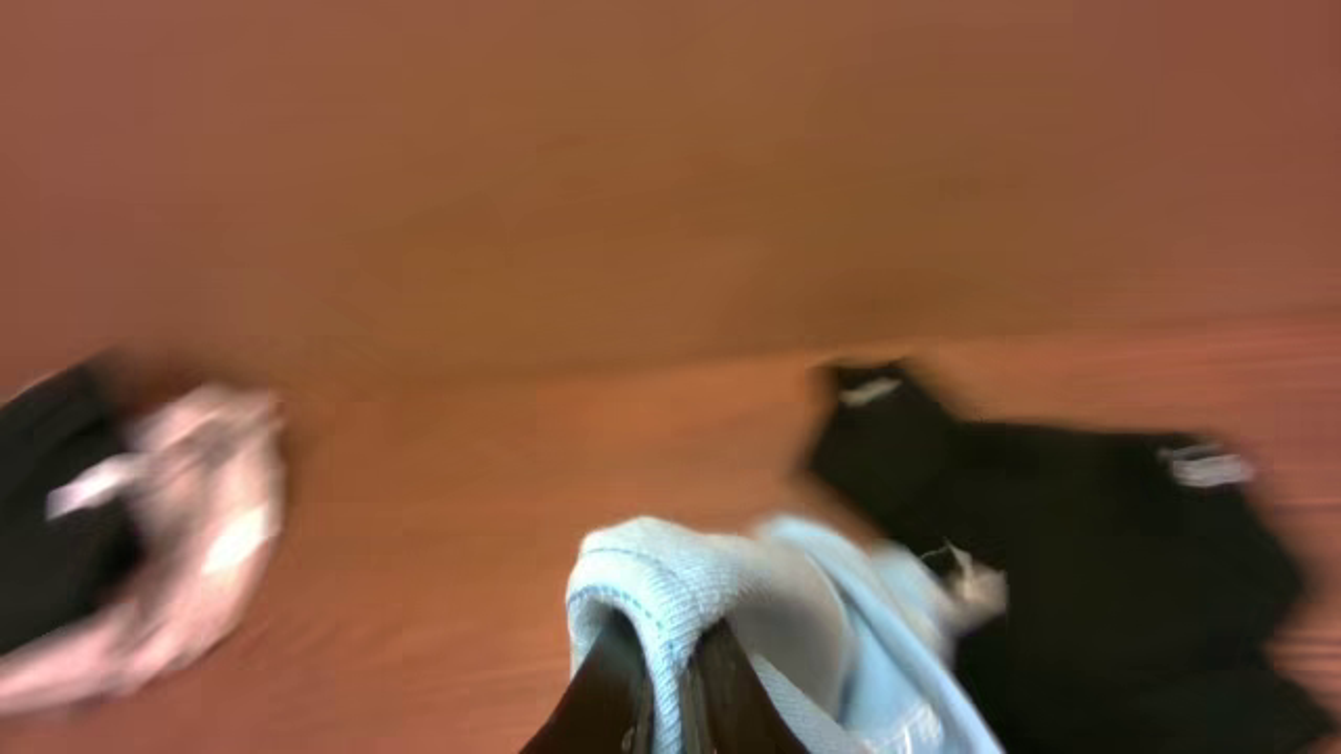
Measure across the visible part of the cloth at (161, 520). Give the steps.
True span ≈ 27.3 cm
Edge pixels: (110, 695), (200, 387)
Apparent span = sqrt((200 - 110)^2 + (695 - 387)^2) = 321 px
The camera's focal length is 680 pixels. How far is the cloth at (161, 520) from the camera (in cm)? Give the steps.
Distance = focal length * true span / apparent span = 680 * 27.3 / 321 = 57.8 cm
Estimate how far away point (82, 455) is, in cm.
58.0
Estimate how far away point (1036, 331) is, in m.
0.563
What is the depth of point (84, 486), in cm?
56.2
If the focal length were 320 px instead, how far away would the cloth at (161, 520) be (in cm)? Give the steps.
Distance = focal length * true span / apparent span = 320 * 27.3 / 321 = 27.2 cm
